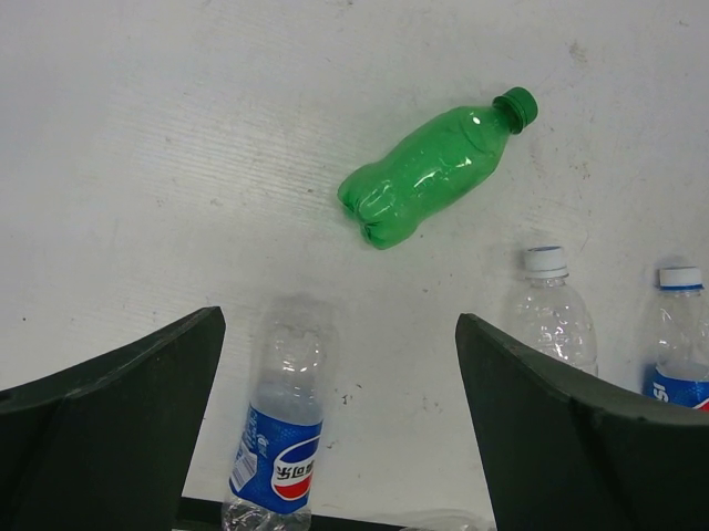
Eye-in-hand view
Plotting raw top-origin pixel (x, y) centers on a standard y-up chart, which point sits nearer the chart's top, the white cap seen at (545, 262) or the bottle seen at (451, 154)?
A) the bottle
B) the white cap
Answer:
B)
Which way, right or left, should you tell someone standing behind the camera and facing the same way to turn so the white cap seen at (545, 262) is straight ahead?
A) left
B) right
Answer:
B)
For the white cap seen at (545, 262) to come early in a sideways sweep across the picture, which side should the sweep start on, right or left?
A) right
B) left
Answer:
A)
